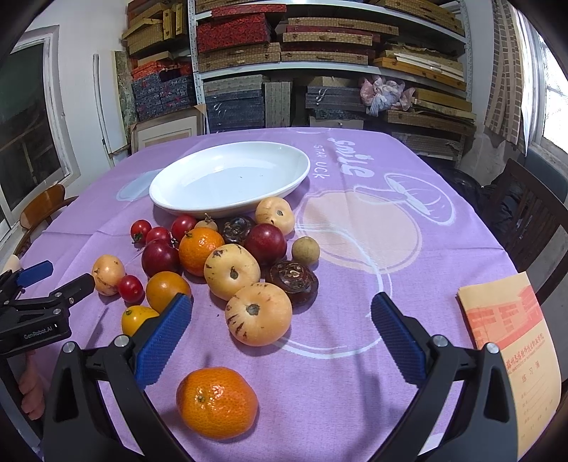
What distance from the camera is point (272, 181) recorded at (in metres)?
0.33

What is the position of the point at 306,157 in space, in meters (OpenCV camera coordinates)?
(0.041, -0.123, 0.334)

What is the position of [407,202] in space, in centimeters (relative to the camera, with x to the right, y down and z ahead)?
(19.3, -4.9, 29.1)

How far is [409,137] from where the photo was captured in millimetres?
1110

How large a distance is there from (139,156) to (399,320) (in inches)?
32.40

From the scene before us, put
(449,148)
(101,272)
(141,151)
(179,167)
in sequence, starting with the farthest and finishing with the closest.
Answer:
1. (449,148)
2. (141,151)
3. (179,167)
4. (101,272)

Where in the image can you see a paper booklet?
(511, 341)

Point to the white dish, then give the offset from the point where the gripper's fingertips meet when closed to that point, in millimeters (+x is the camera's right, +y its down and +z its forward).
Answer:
(227, 177), offset (-92, -133, 227)

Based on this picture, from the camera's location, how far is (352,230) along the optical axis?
9.58 inches

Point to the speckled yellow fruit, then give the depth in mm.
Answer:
[258,313], 137 mm

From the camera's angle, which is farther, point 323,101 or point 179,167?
point 323,101

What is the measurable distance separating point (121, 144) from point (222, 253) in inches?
67.82

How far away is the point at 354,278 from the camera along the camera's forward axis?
0.19m

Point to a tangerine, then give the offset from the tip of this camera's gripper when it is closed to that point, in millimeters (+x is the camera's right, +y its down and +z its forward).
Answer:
[216,401], offset (-34, 49, -45)

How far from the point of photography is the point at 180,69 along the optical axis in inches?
47.10

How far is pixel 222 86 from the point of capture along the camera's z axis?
115.3 cm

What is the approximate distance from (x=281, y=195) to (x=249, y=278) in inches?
5.11

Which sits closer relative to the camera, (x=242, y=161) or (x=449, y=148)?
(x=242, y=161)

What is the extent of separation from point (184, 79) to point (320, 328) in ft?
5.49

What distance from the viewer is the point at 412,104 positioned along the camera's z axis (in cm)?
98.6

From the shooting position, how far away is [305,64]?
1008 millimetres
